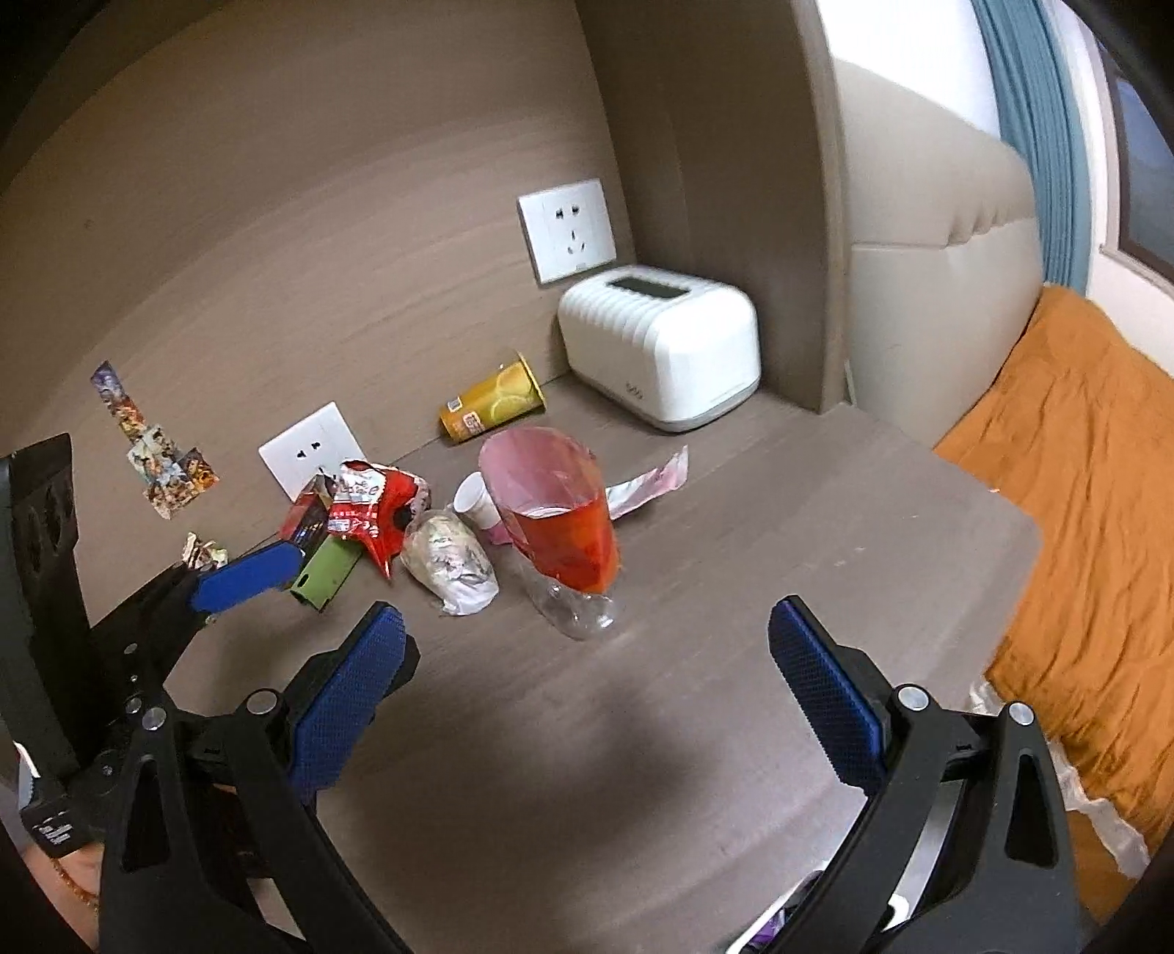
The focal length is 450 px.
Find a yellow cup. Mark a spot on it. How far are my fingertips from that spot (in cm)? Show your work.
Where the fingertips would meet: pixel (587, 607), depth ≈ 12.9 cm
Yellow cup: pixel (511, 392), depth ≈ 38.3 cm
Forward = object depth − fingertip depth = 38.3 − 12.9 = 25.4 cm
Right of the fingertips ≈ -6.3 cm
Down from the fingertips ≈ -11.6 cm
Distance = √(forward² + right² + down²) = √(25.4² + (-6.3)² + (-11.6)²) = 28.6 cm
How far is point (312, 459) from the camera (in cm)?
35.2
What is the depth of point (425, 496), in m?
0.310
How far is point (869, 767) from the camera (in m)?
0.055
